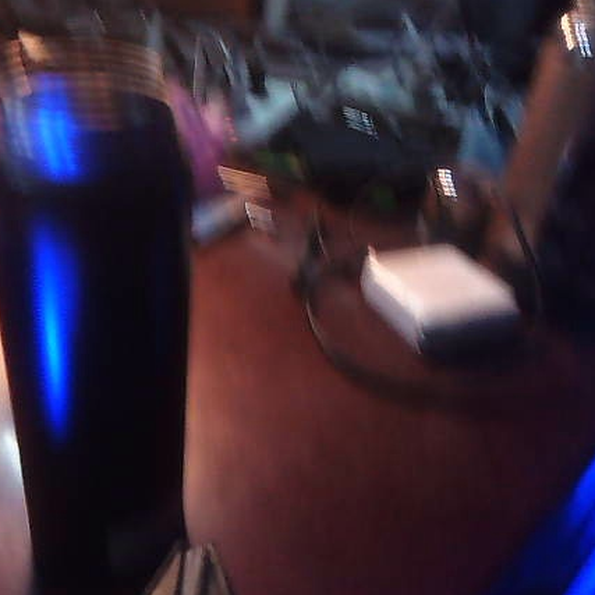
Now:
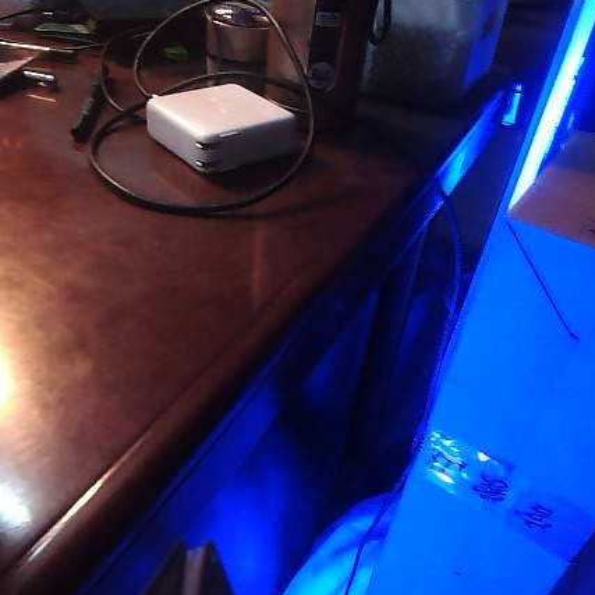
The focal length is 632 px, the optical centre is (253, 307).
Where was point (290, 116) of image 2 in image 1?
[512, 304]
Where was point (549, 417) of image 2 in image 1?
out of view
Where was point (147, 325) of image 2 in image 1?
[370, 535]
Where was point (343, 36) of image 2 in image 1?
[577, 224]
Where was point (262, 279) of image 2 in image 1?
[486, 495]
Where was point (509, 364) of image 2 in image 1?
out of view
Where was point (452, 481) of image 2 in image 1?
out of view
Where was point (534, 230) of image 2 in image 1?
out of view
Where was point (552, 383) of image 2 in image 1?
out of view
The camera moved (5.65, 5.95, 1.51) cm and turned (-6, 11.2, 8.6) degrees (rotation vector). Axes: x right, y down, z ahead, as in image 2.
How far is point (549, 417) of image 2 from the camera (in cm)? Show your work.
In image 1: out of view, so can't triangulate
Depth by eye: about 36.5 cm
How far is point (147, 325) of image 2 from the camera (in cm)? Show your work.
In image 1: (370, 535)
Lens distortion: small
With the camera's turn undone = (370, 535) rotated by (6, -11.2, -8.6) degrees = (270, 449)
Parallax in y = 449 - 325 = 124 px
Pixels from centre = 449 - 307 = 142 px
Depth = (focal length * move down - pixels from centre * move ahead) / parallax = (632 * 5.95 - 142 * 1.51) / 124 = (3760.4 - 214.42) / 124 = 3545.98 / 124 = 28.6 cm
